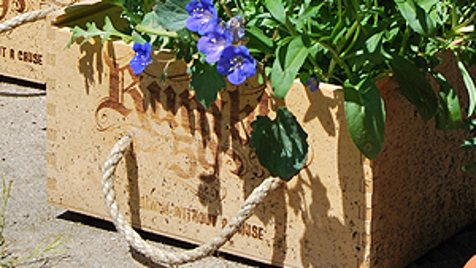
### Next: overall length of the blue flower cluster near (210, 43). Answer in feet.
~0.3 ft

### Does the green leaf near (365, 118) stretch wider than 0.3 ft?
No

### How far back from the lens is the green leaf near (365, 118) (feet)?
~3.9 ft

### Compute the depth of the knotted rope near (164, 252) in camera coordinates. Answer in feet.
~4.2 ft

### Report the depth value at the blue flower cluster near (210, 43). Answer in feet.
~3.8 ft

